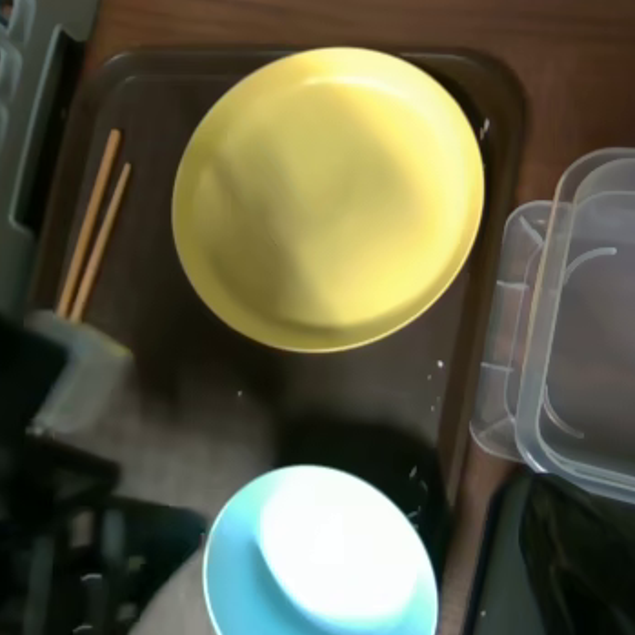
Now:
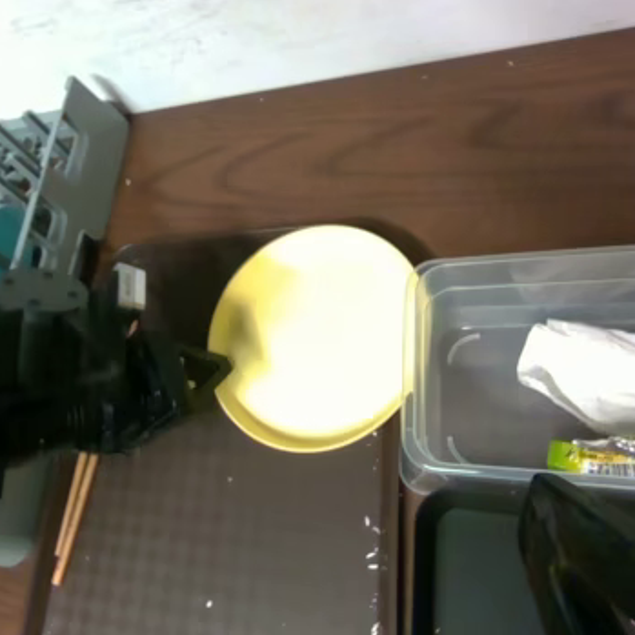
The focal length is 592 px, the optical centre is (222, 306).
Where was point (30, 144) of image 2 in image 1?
out of view
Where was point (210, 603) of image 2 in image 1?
hidden
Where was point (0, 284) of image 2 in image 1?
moved
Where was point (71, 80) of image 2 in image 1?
out of view
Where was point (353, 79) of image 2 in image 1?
out of view
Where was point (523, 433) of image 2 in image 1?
out of view
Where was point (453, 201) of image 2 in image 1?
[616, 37]
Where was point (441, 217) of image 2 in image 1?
[590, 62]
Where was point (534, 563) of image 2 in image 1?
on the gripper
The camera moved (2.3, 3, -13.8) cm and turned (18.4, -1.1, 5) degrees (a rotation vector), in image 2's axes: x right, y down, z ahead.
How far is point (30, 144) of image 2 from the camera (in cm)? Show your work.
Match in image 1: out of view, so can't triangulate
Depth by eye ≈ 65.4 cm
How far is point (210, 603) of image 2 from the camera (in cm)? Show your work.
Match in image 1: hidden, so can't triangulate
Depth by eye ≈ 44.2 cm
